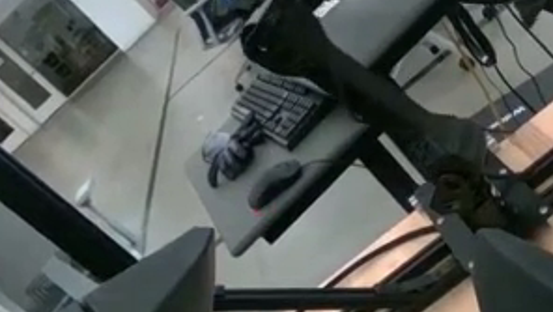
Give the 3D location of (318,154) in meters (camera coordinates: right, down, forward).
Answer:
(0.079, -0.004, 1.129)

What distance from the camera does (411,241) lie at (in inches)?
34.38

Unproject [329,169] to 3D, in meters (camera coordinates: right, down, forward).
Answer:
(0.096, 0.023, 1.092)

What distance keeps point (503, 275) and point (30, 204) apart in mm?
634

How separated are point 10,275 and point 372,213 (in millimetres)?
1486

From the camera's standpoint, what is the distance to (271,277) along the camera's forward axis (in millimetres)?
2718

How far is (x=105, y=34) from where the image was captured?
5359mm

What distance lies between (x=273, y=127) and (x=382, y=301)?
60.6cm

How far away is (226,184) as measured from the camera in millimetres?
1295

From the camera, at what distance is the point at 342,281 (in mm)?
924

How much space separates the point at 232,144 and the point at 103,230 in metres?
0.683

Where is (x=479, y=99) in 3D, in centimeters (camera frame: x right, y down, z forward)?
(86.3, -23.9, 255.6)

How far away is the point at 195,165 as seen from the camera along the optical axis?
149.3cm

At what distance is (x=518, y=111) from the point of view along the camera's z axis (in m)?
2.101

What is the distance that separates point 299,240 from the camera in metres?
2.780

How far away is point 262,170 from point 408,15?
41.2 cm

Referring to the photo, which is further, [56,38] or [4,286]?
[56,38]

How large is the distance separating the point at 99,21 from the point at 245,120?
4.290m

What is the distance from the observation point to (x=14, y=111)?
527.1 cm
